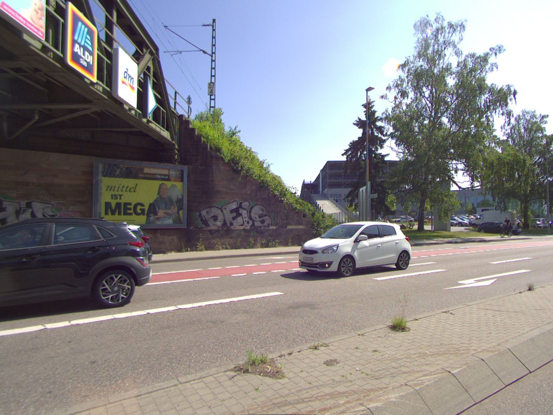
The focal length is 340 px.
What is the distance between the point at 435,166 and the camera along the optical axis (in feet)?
103

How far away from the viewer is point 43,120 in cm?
1310

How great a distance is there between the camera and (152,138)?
55.7 feet

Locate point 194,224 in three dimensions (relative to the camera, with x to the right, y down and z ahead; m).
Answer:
(-4.01, 0.81, 16.67)

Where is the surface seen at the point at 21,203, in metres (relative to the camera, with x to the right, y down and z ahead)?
(-9.65, -0.13, 12.99)

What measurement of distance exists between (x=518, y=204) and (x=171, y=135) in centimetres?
4503

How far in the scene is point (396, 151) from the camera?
39851 millimetres

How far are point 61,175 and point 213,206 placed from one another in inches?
258

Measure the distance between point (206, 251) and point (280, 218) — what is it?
5.48 meters

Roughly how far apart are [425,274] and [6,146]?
15.0m

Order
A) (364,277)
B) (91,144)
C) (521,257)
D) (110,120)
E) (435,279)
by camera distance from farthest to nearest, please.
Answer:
(91,144)
(110,120)
(521,257)
(364,277)
(435,279)

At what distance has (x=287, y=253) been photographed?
622 inches

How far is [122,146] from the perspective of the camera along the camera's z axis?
16.5 metres

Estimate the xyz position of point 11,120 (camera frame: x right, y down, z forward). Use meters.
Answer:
(-10.74, -3.38, 13.97)

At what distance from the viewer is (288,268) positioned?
10.4 meters

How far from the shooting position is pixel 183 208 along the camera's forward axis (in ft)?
52.7

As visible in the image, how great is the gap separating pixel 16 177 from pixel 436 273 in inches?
584

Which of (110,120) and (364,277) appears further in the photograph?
(110,120)

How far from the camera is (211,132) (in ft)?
60.0

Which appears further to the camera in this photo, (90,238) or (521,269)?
(521,269)

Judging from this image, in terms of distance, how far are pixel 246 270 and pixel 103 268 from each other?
15.2 ft

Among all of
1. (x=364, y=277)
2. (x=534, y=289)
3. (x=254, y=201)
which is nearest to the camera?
(x=534, y=289)

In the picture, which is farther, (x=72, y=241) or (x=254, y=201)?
(x=254, y=201)
